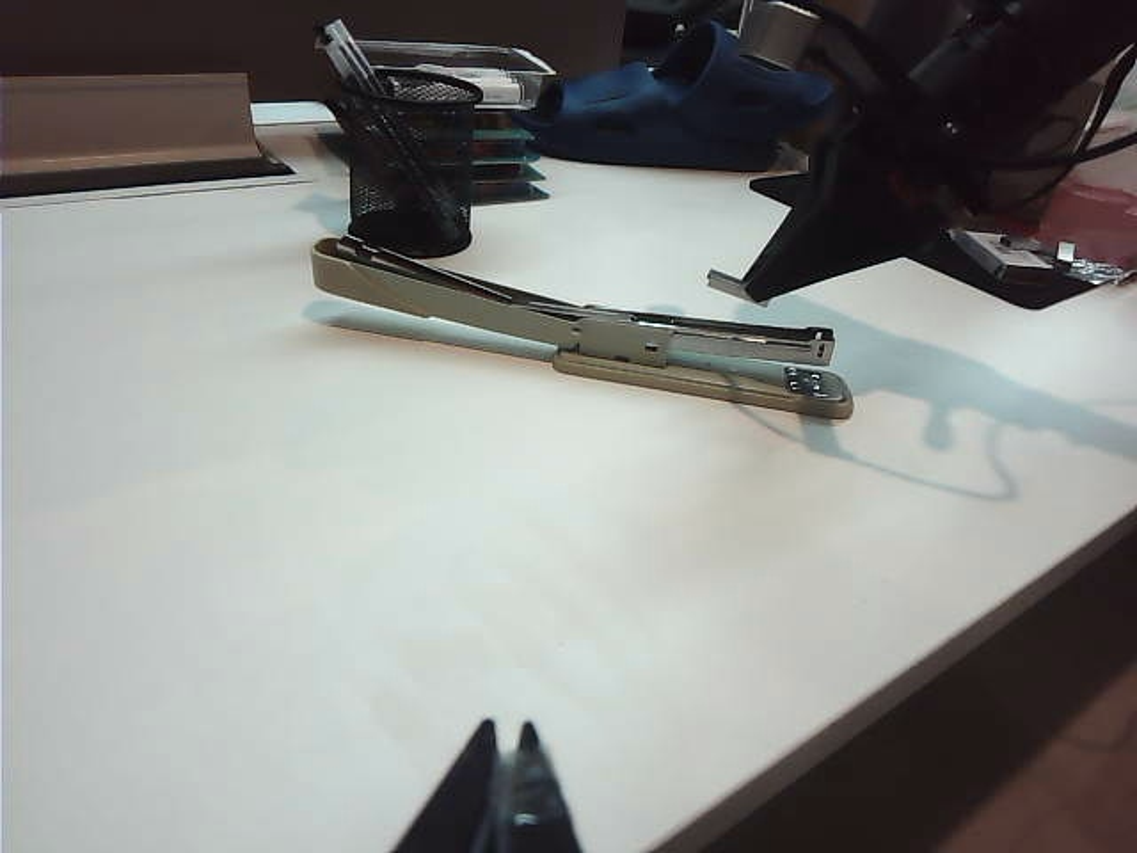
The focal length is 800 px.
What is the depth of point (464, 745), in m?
0.241
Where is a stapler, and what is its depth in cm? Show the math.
Pixel: (716, 359)
Endpoints: (314, 276), (841, 378)
Span in the image = √((841 - 314)² + (378 - 276)²) = 537 px
Physical span ≈ 28.8 cm
Depth = focal length · physical span / span in the image = 800 · 28.8 / 537 = 42.9 cm
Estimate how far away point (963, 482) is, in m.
0.389
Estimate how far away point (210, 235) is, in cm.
51.9
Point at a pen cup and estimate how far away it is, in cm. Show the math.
Pixel: (413, 134)
Endpoints: (352, 159), (470, 168)
Span in the image = √((470 - 352)² + (168 - 159)²) = 118 px
Physical span ≈ 7.6 cm
Depth = focal length · physical span / span in the image = 800 · 7.6 / 118 = 51.5 cm
